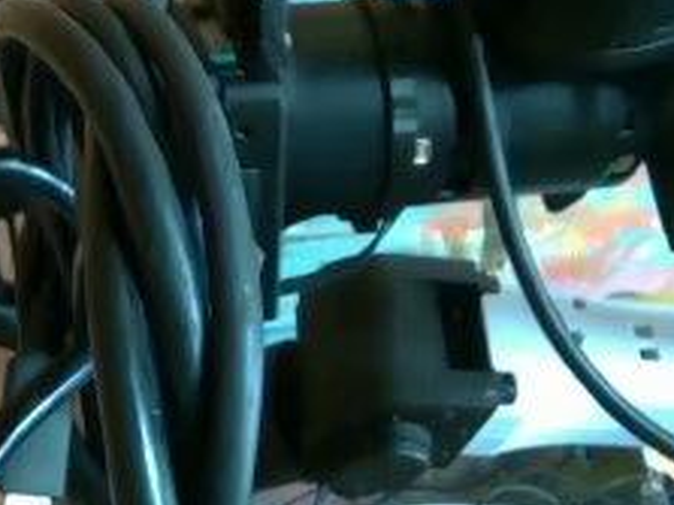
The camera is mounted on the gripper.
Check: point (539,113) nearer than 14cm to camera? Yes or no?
no

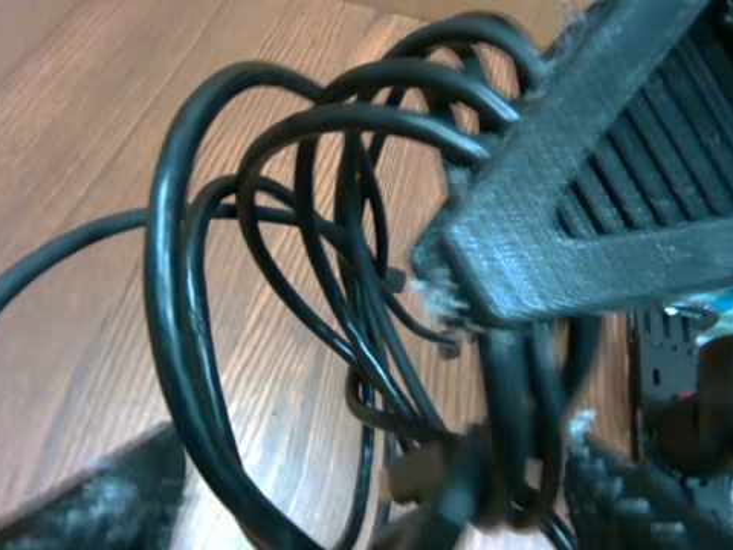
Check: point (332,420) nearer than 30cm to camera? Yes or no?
no

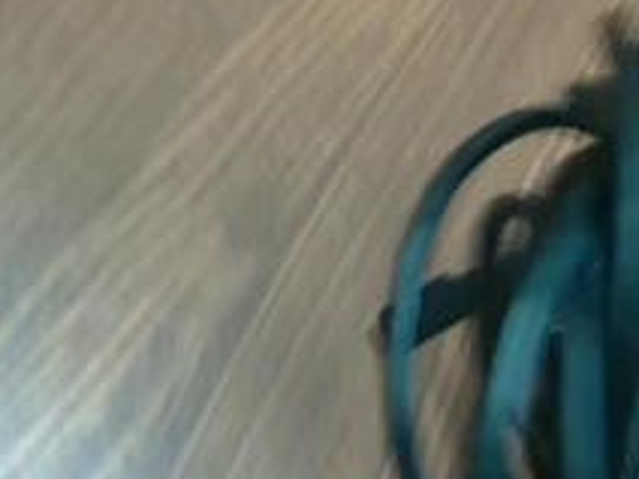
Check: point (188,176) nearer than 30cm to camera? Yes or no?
no

